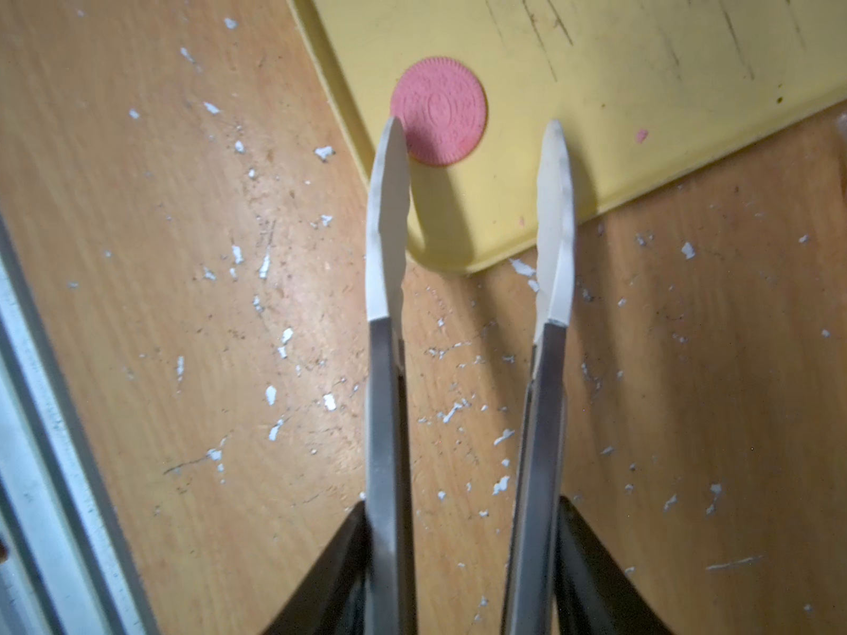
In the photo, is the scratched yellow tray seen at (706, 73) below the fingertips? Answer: no
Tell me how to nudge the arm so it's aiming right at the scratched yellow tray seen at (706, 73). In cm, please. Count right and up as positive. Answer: [11.4, 10.7]
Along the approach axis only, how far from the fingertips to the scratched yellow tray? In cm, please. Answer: 13.0
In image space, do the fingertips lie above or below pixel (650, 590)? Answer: above
